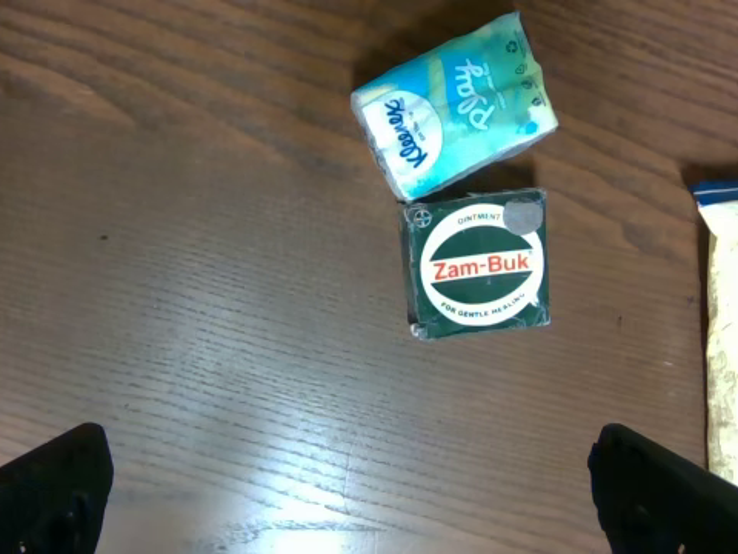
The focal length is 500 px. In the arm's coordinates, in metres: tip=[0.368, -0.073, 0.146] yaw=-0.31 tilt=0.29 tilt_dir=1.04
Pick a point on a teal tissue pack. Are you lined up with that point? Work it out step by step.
Teal tissue pack: pixel (454, 113)
Where the gripper would land: (325, 292)
Error right in the image ≈ 0.051 m
Error up in the image ≈ 0.080 m
Image right, in the arm's axes = (cos(yaw), sin(yaw)) = (cos(-0.31), sin(-0.31)) = (0.952, -0.305)
Image up, in the arm's axes = (-sin(yaw), cos(yaw)) = (0.305, 0.952)
Move = error right × image right + error up × image up = 0.051 × (0.952, -0.305) + 0.080 × (0.305, 0.952) = (0.073, 0.061) m
New position = tip + move = (0.368, -0.073) + (0.073, 0.061) = (0.441, -0.012) m
Length of the move = √(0.073² + 0.061²) = 0.095 m
Lined up (within 0.02 m)? 0.095 ≥ 0.02, so no
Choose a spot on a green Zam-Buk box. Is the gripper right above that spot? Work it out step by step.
Green Zam-Buk box: pixel (474, 237)
Where the gripper would land: (325, 292)
Error right in the image ≈ 0.065 m
Error up in the image ≈ 0.029 m
Image right, in the arm's axes = (cos(yaw), sin(yaw)) = (cos(-0.31), sin(-0.31)) = (0.952, -0.305)
Image up, in the arm's axes = (-sin(yaw), cos(yaw)) = (0.305, 0.952)
Move = error right × image right + error up × image up = 0.065 × (0.952, -0.305) + 0.029 × (0.305, 0.952) = (0.071, 0.008) m
New position = tip + move = (0.368, -0.073) + (0.071, 0.008) = (0.439, -0.065) m
Length of the move = √(0.071² + 0.008²) = 0.071 m
Lined up (within 0.02 m)? 0.071 ≥ 0.02, so no
